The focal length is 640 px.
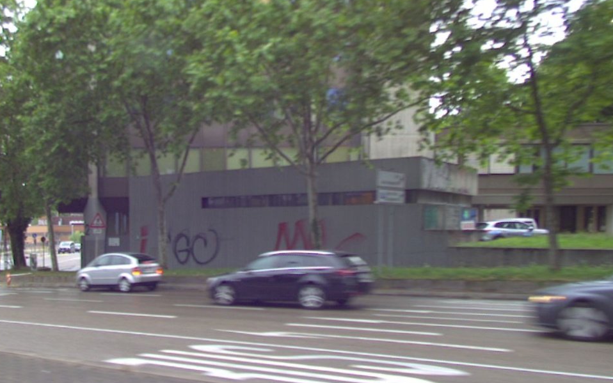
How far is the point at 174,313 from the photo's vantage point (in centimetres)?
1506

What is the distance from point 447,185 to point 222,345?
2303 centimetres

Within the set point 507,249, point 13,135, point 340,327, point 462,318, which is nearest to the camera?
point 340,327

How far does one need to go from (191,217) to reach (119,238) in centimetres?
883

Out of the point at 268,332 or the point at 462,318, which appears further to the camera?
the point at 462,318

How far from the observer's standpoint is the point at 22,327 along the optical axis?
1201cm

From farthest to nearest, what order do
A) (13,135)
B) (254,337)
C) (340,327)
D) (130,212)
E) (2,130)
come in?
(130,212)
(13,135)
(2,130)
(340,327)
(254,337)

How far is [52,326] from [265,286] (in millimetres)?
6069

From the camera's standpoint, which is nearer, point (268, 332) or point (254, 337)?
point (254, 337)

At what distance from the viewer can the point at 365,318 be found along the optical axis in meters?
14.0

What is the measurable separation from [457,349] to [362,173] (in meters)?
20.5

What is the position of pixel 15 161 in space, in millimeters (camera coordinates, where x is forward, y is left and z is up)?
(33432, 15943, 1730)

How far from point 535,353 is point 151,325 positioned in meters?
7.02

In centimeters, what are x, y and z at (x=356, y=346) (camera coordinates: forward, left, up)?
(944, -72, -220)

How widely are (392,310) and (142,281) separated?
35.4 ft

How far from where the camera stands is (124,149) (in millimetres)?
32581

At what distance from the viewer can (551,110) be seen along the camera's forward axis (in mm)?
21648

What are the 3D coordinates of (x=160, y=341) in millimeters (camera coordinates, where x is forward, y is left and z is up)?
(9751, 2289, -2304)

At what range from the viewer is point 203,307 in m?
17.2

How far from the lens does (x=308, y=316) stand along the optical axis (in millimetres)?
14559

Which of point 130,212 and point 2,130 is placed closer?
point 2,130

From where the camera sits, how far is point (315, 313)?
1539 centimetres

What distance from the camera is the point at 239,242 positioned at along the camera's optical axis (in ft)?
108
